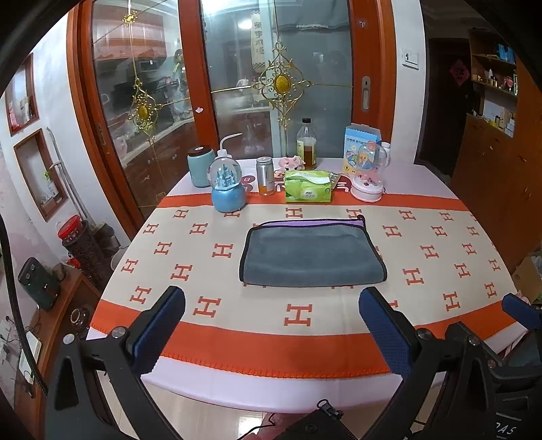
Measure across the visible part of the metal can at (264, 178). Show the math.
True span ~ 12.0 cm
Endpoints: (263, 156), (266, 195)
Span in the image = sqrt((266 - 263)**2 + (195 - 156)**2) = 39 px
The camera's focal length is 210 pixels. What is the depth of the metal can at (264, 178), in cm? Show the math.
Distance = focal length * true span / span in the image = 210 * 12.0 / 39 = 64.6 cm
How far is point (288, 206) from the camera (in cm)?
60.0
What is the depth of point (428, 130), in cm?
237.5
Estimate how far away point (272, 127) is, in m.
0.85
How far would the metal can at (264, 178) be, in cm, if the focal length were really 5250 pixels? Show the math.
Distance = focal length * true span / span in the image = 5250 * 12.0 / 39 = 1615.4 cm
